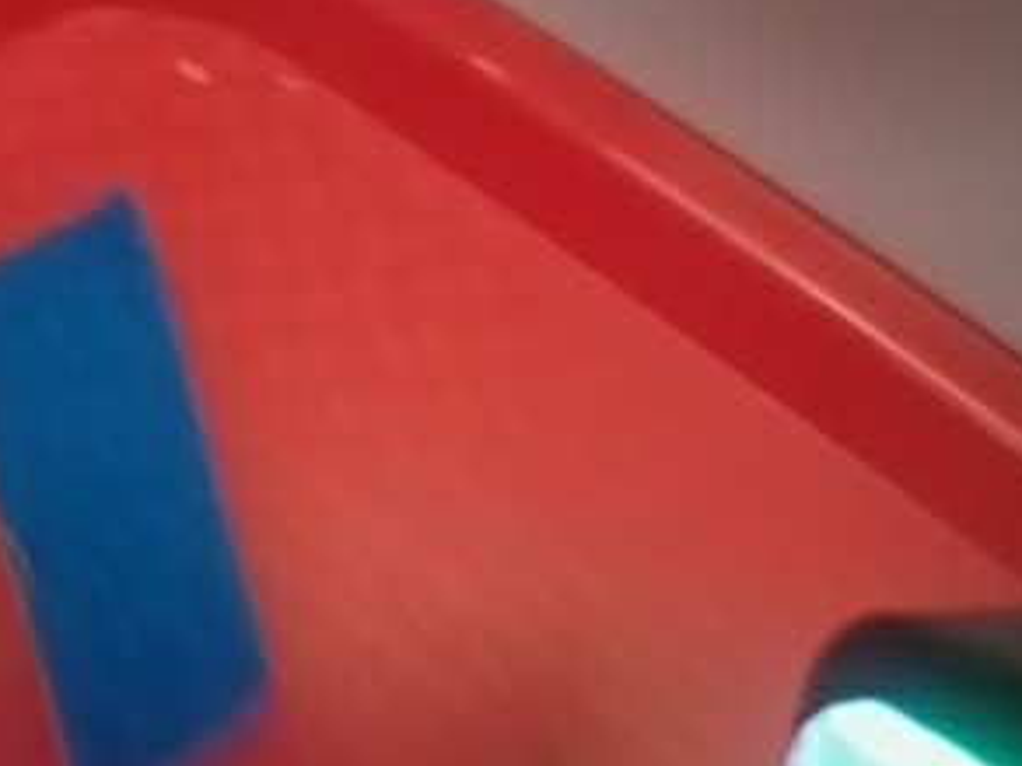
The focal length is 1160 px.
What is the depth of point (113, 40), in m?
0.174
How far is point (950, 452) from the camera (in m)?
0.151
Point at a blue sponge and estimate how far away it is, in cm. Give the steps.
Pixel: (57, 334)
Edge pixels: (34, 246), (178, 765)
Span in the image = √((178 − 34)² + (765 − 246)²) = 539 px
True span ≈ 6.5 cm
Distance = focal length × true span / span in the image = 1160 × 6.5 / 539 = 14.0 cm
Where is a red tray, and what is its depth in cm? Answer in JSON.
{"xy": [579, 428], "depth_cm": 15.9}
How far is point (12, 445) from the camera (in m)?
0.137
